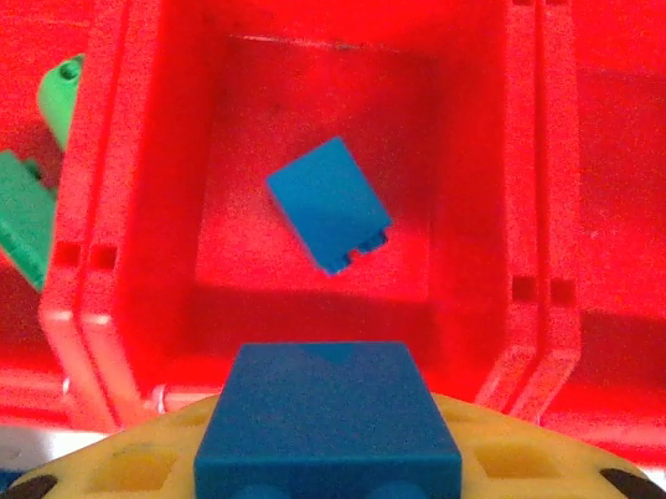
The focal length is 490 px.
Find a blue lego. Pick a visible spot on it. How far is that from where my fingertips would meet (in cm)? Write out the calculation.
Where the fingertips would meet: pixel (326, 418), depth ≈ 9.3 cm
Blue lego: pixel (329, 438), depth ≈ 5.9 cm
Forward = object depth − fingertip depth = 5.9 − 9.3 = -3.4 cm
Right of the fingertips ≈ 0.0 cm
Down from the fingertips ≈ -1.0 cm
Total distance = √(forward² + right² + down²) = √((-3.4)² + 0.0² + (-1.0)²) = 3.5 cm
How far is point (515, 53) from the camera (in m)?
0.14
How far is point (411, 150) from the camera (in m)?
0.21
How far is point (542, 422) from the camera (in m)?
0.15
